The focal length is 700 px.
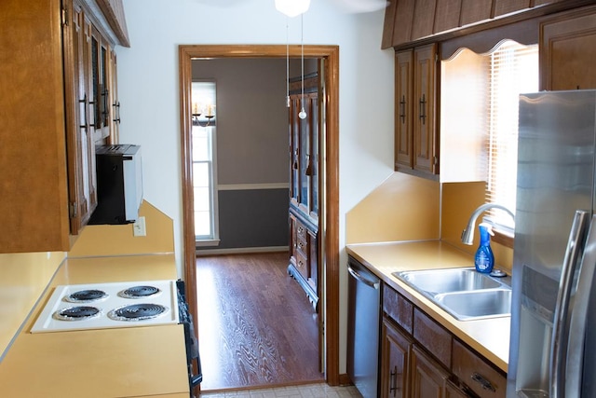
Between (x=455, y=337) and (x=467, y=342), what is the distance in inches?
5.8

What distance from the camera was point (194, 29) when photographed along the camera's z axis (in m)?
3.76

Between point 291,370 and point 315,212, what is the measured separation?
1.42 meters

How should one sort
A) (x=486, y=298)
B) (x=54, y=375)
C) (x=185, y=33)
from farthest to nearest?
(x=185, y=33)
(x=486, y=298)
(x=54, y=375)

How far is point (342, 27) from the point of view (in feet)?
12.7

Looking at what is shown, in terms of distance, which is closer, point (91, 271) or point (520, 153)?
point (520, 153)

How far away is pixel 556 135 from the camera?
1751mm

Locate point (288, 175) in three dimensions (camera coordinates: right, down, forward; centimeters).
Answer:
(-11, -26, 778)

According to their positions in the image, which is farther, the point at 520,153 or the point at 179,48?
the point at 179,48

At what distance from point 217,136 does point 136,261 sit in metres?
3.90

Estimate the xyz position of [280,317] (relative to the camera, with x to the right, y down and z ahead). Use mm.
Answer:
(-136, 936, 5508)

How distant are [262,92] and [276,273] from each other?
6.60 feet

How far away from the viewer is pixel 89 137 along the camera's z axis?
7.39 ft

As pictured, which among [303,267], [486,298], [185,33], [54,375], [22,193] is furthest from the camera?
[303,267]

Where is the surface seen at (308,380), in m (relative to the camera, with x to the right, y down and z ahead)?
(0.06, 1.10, 4.22)

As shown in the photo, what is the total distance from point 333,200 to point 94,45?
1.77 metres

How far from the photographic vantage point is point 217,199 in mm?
7660

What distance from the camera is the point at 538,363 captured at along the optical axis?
6.22 ft

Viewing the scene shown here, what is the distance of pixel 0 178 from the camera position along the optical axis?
6.09 feet

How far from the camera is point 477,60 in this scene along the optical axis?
11.5 ft

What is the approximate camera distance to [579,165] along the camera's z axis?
1.66m

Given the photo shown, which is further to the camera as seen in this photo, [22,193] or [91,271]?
[91,271]

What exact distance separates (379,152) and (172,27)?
135 cm
